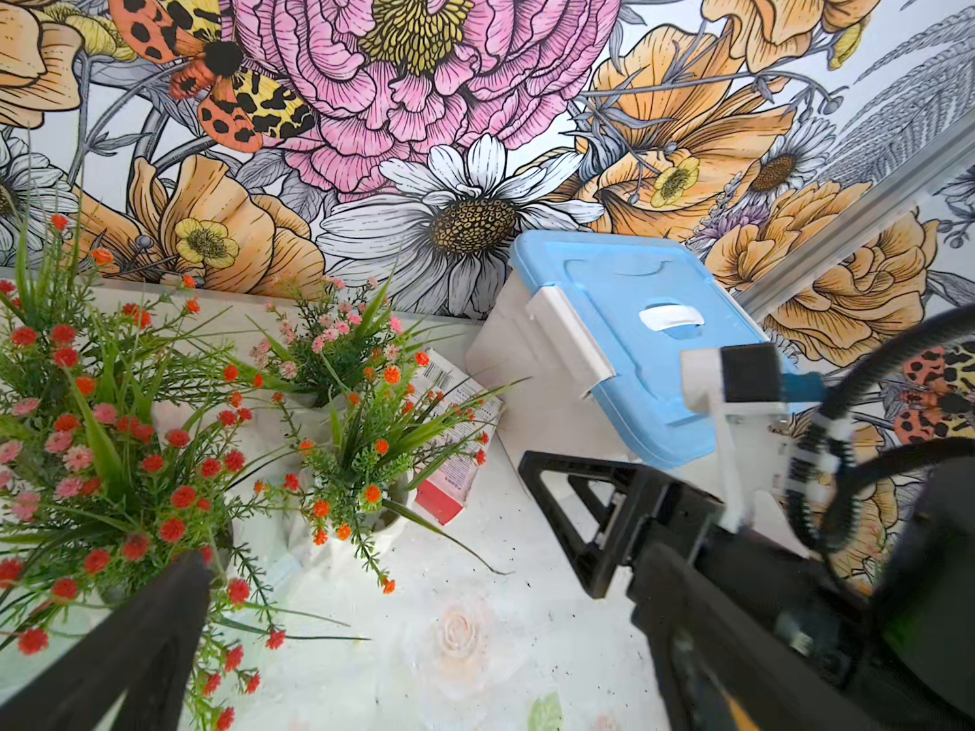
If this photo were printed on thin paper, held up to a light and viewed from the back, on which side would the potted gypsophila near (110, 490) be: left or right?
right

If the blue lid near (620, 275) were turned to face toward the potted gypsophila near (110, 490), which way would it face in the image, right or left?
left

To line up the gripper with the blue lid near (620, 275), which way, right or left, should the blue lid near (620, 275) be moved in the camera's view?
left

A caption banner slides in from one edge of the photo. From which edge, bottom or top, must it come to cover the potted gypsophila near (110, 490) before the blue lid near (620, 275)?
bottom

